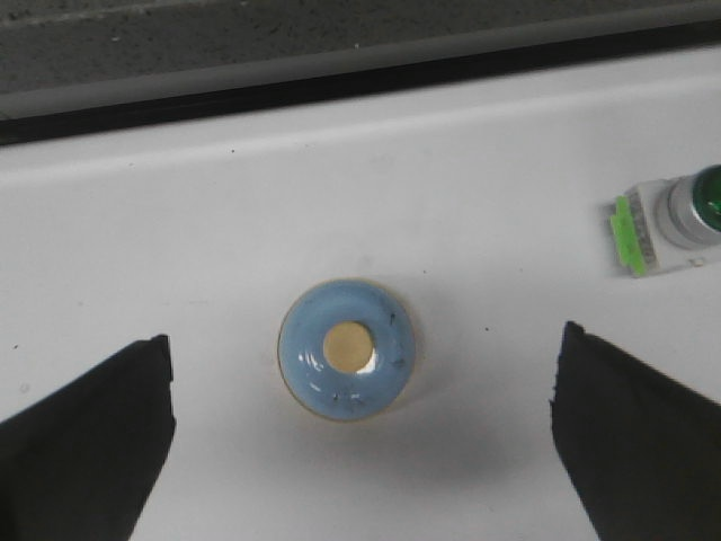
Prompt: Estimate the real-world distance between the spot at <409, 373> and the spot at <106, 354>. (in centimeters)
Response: 14.1 centimeters.

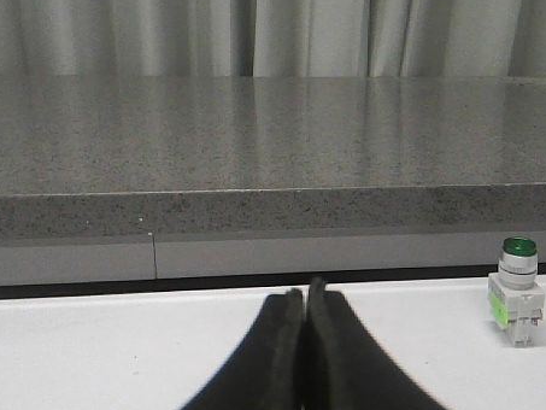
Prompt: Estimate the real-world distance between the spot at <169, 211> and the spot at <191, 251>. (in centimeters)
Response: 4.9 centimeters.

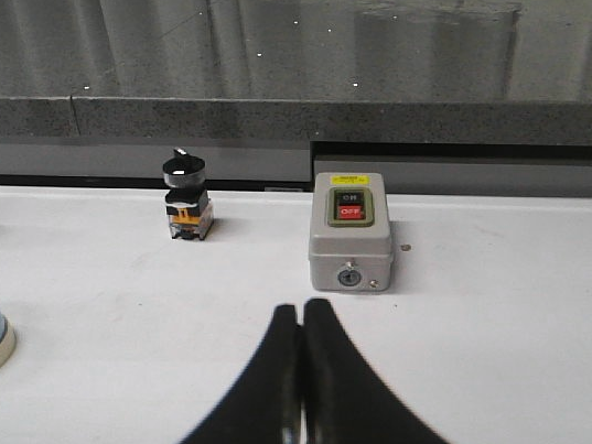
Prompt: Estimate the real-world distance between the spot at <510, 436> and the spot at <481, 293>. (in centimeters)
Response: 12.0 centimeters.

